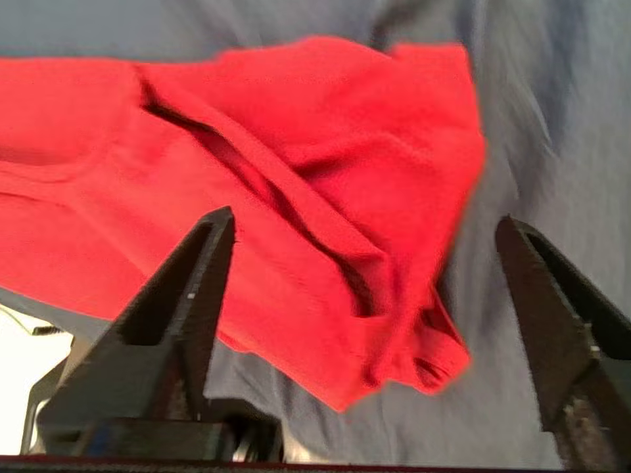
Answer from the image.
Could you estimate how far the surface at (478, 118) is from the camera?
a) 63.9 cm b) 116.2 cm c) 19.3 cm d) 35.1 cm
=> c) 19.3 cm
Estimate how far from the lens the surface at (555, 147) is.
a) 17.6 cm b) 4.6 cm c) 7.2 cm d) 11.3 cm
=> a) 17.6 cm
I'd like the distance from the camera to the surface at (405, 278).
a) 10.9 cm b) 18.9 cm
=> b) 18.9 cm
